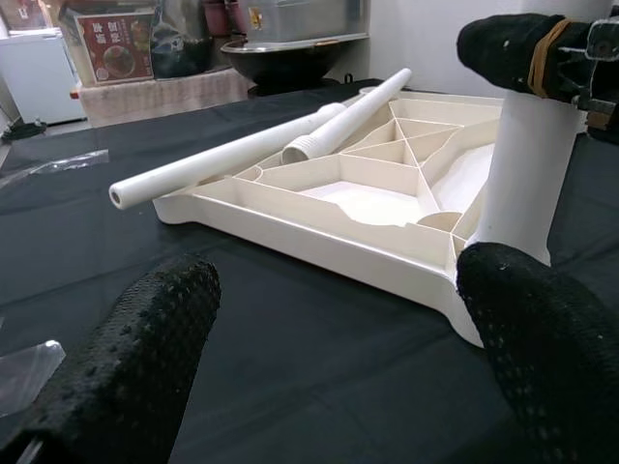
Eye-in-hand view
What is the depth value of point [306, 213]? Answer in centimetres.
36 centimetres
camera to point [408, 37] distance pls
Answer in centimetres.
85 centimetres
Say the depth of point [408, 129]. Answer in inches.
22 inches
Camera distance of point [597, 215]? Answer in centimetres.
36 centimetres
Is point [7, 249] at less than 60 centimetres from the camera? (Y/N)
Y
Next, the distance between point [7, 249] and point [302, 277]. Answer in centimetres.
28 centimetres
